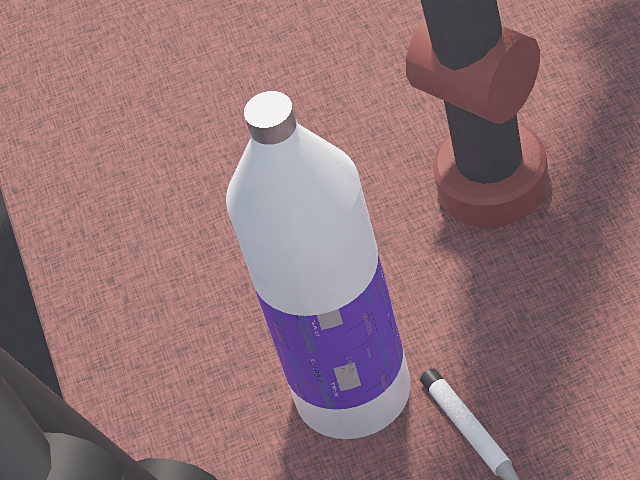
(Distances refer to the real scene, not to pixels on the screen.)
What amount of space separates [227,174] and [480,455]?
0.358 metres

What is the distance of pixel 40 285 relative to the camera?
1.467m

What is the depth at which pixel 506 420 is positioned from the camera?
51.46 inches

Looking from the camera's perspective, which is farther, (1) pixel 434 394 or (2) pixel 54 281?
(2) pixel 54 281

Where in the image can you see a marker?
(468, 424)

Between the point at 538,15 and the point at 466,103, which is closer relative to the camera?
the point at 466,103

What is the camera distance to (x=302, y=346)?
4.051 feet

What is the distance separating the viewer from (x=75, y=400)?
1.389 metres

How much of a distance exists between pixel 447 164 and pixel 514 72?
0.132 meters

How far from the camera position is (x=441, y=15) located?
1259 millimetres

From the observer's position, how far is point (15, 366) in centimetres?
97.5

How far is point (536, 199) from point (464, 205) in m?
0.058

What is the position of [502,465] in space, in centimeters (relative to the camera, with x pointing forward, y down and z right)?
(126.9, 15.8, 12.8)

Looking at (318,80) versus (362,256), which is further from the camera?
(318,80)

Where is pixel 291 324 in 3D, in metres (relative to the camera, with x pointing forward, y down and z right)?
(1.217, 0.057, -0.019)

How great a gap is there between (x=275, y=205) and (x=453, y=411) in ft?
0.840

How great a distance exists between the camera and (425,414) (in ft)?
4.340

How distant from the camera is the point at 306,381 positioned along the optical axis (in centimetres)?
127.2
